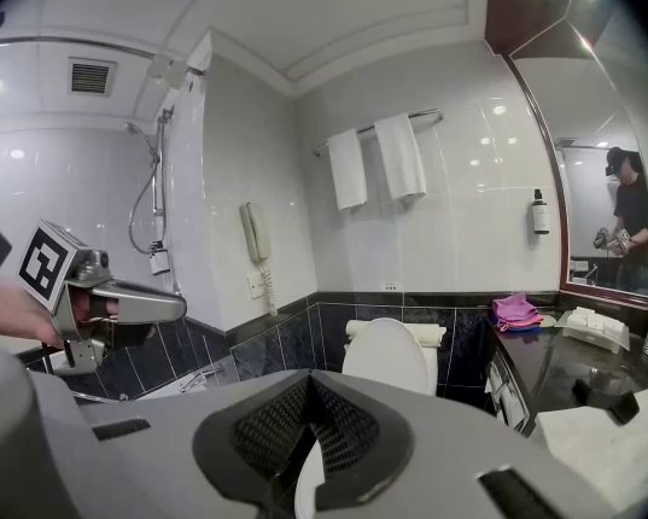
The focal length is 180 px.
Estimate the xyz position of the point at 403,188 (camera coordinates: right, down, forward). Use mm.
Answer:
(296, -265, 644)

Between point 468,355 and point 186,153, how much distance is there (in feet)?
4.730

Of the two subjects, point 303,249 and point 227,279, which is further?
point 303,249

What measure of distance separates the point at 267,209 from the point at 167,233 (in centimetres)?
54.8

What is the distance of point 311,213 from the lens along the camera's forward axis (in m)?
0.972

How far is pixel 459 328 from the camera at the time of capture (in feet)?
2.147

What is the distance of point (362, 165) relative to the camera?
74.1 centimetres

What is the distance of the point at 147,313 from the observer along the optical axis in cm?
13.2

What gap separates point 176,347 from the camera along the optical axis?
0.893 m

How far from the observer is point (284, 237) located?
0.814 metres

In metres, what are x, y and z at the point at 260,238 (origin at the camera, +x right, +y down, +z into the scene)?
(-0.222, -0.076, 0.617)

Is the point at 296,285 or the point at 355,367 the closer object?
the point at 355,367

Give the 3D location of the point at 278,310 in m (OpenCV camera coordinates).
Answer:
(-0.193, 0.216, 0.736)

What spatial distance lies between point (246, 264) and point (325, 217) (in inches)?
18.84

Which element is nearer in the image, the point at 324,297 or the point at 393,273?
the point at 393,273

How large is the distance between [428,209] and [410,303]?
405mm

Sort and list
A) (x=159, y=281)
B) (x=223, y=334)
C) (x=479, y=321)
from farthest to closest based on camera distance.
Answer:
(x=159, y=281)
(x=479, y=321)
(x=223, y=334)

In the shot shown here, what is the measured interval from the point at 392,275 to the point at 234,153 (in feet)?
2.679

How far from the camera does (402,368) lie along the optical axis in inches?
22.89

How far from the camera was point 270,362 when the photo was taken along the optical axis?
664 mm

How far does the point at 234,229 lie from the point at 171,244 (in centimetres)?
42.2

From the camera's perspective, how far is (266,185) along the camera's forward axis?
737 millimetres

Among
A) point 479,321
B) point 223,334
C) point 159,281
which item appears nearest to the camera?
point 223,334
